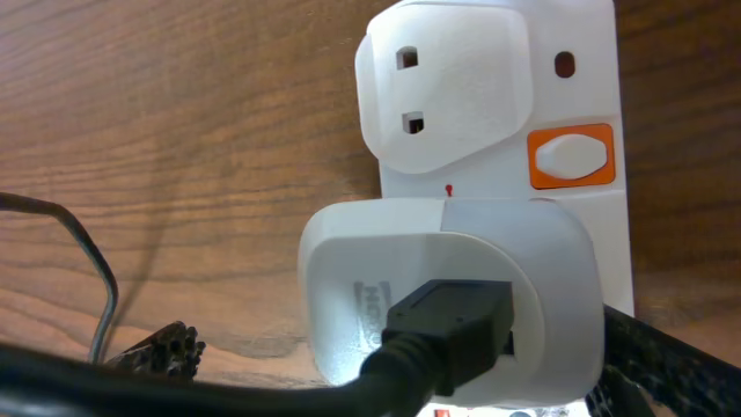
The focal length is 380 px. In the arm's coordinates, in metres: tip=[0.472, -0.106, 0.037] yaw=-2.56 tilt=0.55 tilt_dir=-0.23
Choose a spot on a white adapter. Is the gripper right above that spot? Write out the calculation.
White adapter: pixel (488, 73)
Where the gripper would land: (366, 344)
Gap right in the picture ≈ 0.027 m
Gap up in the picture ≈ 0.070 m
Picture right, in the arm's axes = (cos(yaw), sin(yaw)) = (cos(-2.56), sin(-2.56)) = (-0.836, -0.549)
Picture up, in the arm's axes = (-sin(yaw), cos(yaw)) = (0.549, -0.836)
Move = gap right × picture right + gap up × picture up = 0.027 × (-0.836, -0.549) + 0.070 × (0.549, -0.836) = (0.016, -0.073) m
Target = tip + move = (0.472, -0.106) + (0.016, -0.073) = (0.488, -0.179) m
Length of the move = √(0.016² + (-0.073)²) = 0.075 m
Lined up (within 0.02 m)? 0.075 ≥ 0.02, so no
